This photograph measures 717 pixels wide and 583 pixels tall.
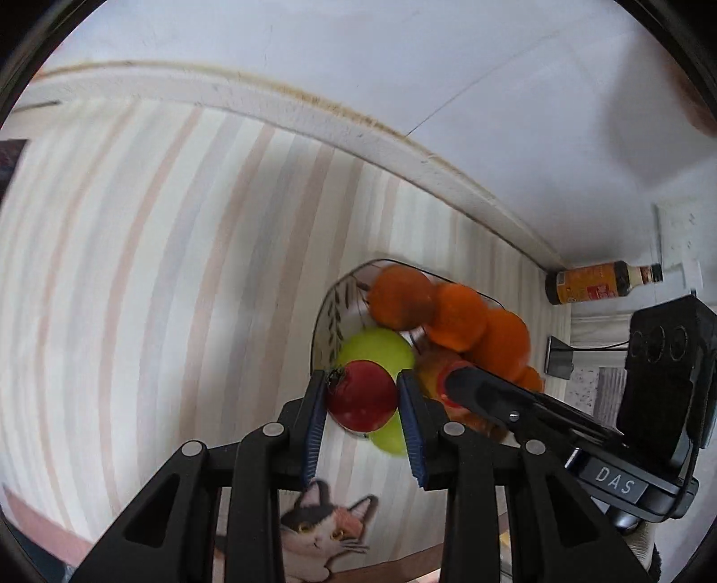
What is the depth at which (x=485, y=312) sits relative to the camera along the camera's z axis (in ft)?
0.806

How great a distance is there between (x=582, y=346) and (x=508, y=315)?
1.450 ft

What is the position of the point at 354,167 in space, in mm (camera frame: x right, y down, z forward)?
(-6, -140, 258)

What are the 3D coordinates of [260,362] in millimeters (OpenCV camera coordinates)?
(-79, 45, 204)

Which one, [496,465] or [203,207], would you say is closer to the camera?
[496,465]

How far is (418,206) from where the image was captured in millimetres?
293

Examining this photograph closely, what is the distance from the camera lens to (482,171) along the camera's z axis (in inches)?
10.24

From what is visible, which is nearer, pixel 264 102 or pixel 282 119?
pixel 264 102

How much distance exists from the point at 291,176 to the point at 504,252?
1.043ft

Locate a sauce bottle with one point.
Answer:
(601, 283)

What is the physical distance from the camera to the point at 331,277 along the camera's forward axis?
0.783ft

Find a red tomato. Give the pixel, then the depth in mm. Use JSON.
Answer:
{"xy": [362, 397], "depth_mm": 107}

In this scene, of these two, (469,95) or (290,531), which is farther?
(290,531)

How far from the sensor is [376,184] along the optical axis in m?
0.269

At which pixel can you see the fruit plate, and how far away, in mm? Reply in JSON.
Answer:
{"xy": [330, 314], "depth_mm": 212}

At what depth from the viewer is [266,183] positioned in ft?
0.705

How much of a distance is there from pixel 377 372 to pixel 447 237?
0.243 m

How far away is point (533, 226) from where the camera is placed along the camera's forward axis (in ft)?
1.110

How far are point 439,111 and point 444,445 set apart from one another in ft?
0.818

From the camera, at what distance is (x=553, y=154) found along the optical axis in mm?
194
